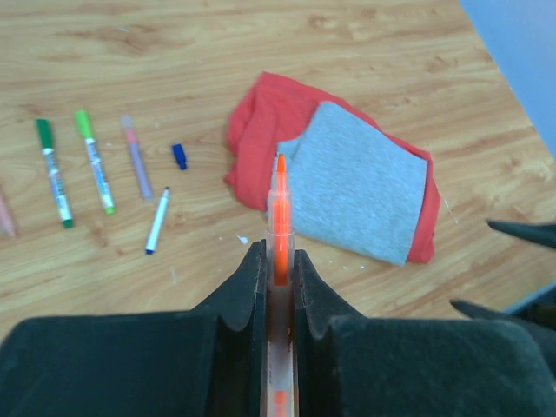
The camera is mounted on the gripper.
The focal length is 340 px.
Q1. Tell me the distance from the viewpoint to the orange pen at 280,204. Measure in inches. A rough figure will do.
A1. 4

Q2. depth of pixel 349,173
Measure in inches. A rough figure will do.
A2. 18

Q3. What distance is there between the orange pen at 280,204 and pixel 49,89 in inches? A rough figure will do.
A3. 18

